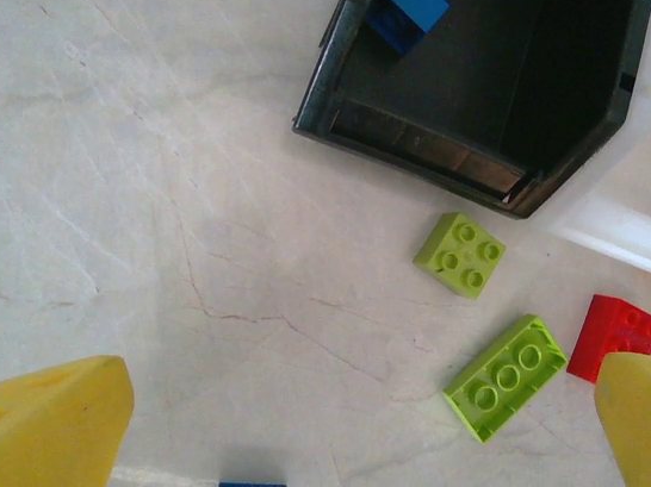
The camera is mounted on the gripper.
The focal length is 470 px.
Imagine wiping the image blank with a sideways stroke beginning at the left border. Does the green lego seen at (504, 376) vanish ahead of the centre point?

No.

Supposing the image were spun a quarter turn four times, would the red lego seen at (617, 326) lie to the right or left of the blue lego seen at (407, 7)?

Right.

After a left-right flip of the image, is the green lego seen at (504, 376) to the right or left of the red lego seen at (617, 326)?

Right.

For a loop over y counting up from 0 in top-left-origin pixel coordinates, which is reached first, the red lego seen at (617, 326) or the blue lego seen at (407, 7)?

The blue lego.

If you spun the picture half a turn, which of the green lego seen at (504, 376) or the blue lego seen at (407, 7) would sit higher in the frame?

The green lego.

